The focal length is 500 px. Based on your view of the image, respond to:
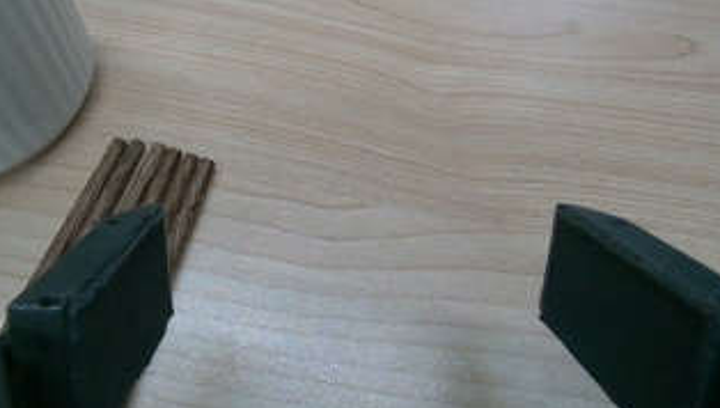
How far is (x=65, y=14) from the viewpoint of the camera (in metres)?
0.135

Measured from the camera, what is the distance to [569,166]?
16.0cm

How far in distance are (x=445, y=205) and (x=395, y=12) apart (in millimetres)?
86

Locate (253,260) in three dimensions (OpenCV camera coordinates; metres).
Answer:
(-0.029, 0.015, 0.133)

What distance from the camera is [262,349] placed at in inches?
4.79

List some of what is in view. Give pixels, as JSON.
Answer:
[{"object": "chopsticks", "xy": [138, 193]}]

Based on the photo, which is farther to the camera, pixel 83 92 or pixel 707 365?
pixel 83 92

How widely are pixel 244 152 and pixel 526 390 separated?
0.101 metres

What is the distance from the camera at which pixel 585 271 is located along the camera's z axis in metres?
0.087

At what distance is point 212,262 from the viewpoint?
0.132m

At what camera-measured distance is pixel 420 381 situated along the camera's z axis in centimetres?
12.2

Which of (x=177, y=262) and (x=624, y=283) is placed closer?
(x=624, y=283)

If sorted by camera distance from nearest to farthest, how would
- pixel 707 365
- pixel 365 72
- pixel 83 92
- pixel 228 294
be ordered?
1. pixel 707 365
2. pixel 228 294
3. pixel 83 92
4. pixel 365 72

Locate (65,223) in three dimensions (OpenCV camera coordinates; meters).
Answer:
(-0.081, 0.005, 0.130)

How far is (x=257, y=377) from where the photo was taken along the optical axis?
0.388 feet

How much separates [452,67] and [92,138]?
123mm

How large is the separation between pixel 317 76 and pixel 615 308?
12.0 centimetres

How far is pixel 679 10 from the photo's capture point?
0.204m
